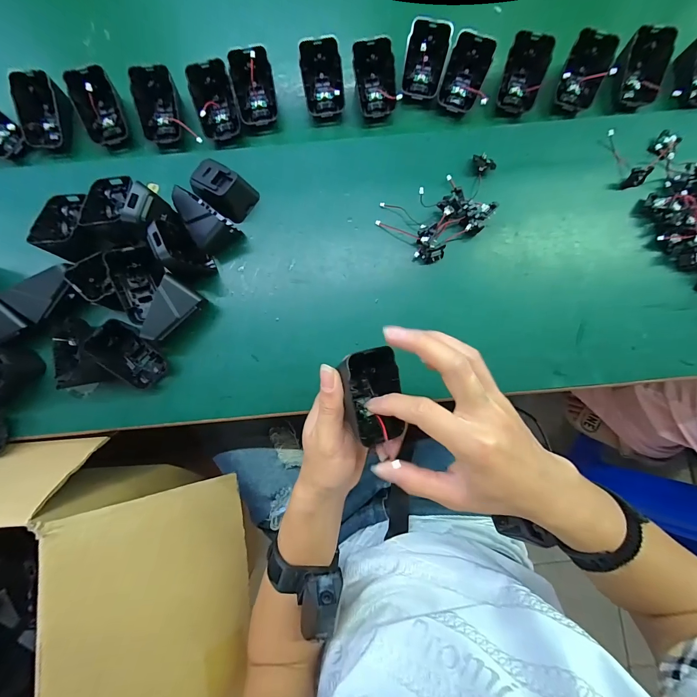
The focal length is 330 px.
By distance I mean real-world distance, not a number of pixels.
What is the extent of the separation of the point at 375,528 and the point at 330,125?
0.497 m

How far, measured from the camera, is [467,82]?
375 millimetres

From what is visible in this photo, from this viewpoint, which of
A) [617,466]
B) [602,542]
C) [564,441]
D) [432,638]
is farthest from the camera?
[564,441]

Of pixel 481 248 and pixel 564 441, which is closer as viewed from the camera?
pixel 481 248

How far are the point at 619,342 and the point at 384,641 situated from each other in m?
0.381

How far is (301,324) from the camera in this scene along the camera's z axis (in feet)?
1.168

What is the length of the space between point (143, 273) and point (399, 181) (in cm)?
28.5

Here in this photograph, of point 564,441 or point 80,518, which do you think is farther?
point 564,441

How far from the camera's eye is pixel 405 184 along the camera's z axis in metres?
0.363

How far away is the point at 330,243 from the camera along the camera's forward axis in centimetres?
36.3

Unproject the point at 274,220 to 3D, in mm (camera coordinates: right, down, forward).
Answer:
(-82, -141, 364)

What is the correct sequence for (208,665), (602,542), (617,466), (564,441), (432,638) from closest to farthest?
(602,542) → (432,638) → (208,665) → (617,466) → (564,441)

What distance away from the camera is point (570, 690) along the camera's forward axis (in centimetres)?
21.8

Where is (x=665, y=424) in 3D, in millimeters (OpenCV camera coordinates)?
(528, 126, 550)

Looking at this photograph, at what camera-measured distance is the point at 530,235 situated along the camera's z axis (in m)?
0.359

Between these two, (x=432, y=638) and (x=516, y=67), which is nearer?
(x=432, y=638)

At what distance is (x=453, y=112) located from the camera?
14.85 inches

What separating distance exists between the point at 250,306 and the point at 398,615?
352 millimetres

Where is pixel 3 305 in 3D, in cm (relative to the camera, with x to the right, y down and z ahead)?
(-33.1, -4.2, 31.7)

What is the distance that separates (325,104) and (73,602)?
0.541m

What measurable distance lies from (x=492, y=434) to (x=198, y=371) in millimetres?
287

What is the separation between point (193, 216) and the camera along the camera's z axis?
32.3cm

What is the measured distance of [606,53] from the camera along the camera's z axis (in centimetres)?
35.6
